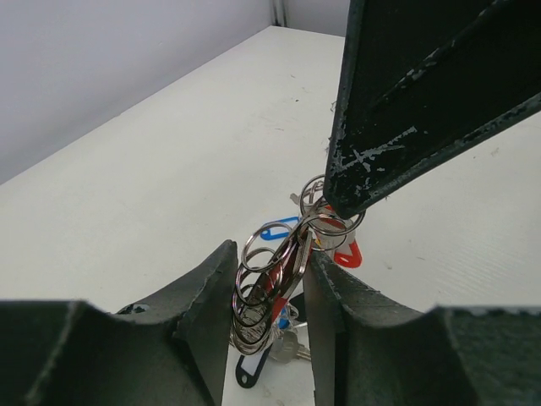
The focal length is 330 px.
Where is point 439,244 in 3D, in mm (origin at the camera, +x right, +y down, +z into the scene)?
(155, 35, 304)

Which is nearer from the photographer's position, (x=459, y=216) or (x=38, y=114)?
(x=459, y=216)

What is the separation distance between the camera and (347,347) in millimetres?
58

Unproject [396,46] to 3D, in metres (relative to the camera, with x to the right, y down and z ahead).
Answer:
(0.032, -0.041, 0.085)

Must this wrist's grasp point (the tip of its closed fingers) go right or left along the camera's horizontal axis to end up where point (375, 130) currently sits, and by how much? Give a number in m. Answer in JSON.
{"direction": "right", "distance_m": 0.030}

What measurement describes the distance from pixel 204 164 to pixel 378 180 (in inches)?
14.39

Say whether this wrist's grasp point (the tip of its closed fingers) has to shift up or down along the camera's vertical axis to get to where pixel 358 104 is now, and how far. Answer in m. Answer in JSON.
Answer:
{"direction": "up", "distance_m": 0.047}

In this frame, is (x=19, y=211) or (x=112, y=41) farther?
(x=112, y=41)

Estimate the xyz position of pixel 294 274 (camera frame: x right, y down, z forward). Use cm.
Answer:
(1.1, 3.2, 15.4)

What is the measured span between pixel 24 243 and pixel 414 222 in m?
0.45

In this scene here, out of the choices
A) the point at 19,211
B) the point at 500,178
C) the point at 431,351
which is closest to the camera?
the point at 431,351

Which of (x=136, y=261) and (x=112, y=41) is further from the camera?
(x=112, y=41)

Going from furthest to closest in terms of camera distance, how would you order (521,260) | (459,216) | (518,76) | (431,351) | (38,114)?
(38,114)
(459,216)
(521,260)
(518,76)
(431,351)

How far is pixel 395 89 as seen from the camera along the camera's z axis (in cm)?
8.9

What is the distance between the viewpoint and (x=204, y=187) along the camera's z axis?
0.41 metres

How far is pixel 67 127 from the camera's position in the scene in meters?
0.55

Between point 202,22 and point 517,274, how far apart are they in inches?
25.89

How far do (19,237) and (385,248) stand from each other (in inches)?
16.97

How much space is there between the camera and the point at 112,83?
22.60 inches

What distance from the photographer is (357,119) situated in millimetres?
96

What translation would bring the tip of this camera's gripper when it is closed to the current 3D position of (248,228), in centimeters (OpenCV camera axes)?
(-2.3, 0.6, 20.6)

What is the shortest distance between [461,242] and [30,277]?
446 millimetres

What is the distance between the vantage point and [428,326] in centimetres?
3.5

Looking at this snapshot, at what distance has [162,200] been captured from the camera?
0.41 m

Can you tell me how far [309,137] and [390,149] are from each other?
1.166 ft

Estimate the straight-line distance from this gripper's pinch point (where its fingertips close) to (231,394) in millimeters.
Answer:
161

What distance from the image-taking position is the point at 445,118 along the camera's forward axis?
0.09 metres
